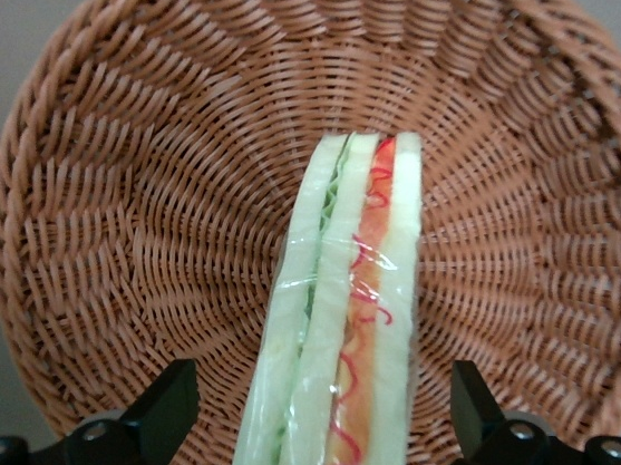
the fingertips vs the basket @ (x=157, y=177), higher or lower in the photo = Lower.
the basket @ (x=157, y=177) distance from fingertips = 133 millimetres.
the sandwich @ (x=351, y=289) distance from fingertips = 36 millimetres.
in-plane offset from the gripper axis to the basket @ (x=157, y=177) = 91 millimetres left and 67 millimetres up.
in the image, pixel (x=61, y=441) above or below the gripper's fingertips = Below.
